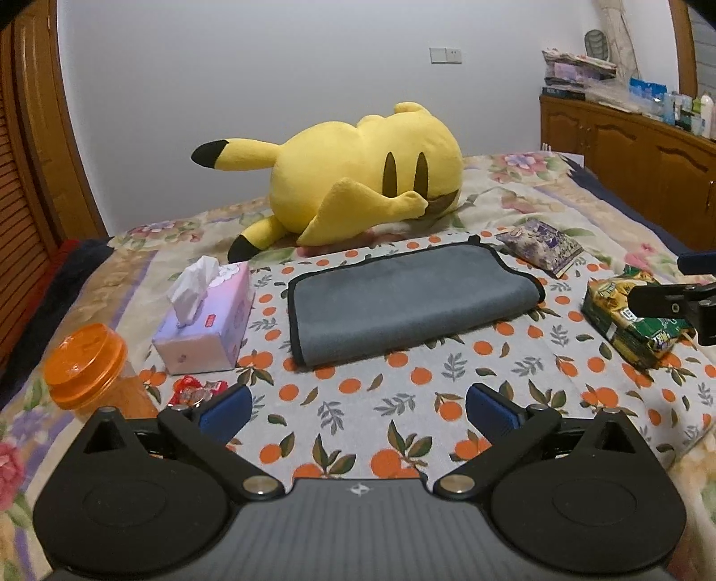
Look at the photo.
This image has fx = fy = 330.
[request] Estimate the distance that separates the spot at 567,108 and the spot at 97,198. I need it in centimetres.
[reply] 261.4 centimetres
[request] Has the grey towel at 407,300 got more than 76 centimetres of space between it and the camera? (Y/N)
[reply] N
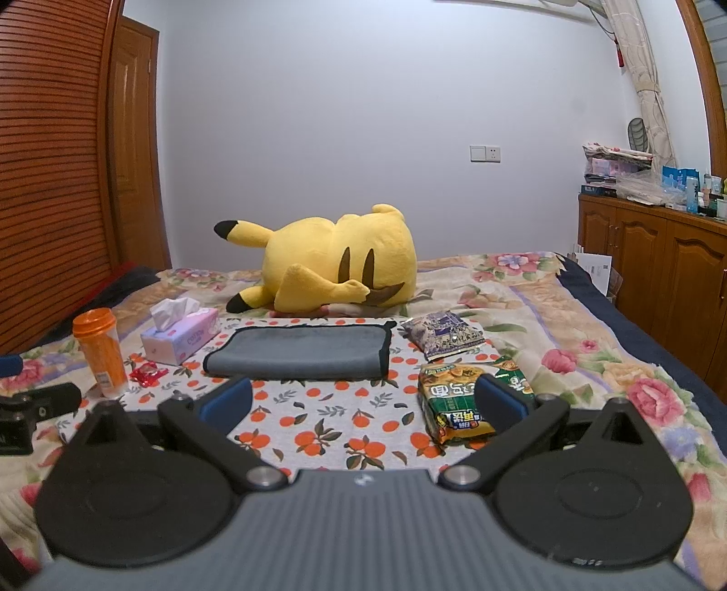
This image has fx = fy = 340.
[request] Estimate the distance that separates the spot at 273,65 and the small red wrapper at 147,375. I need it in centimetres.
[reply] 184.3 centimetres
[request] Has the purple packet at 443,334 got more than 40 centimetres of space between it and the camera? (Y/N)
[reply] Y
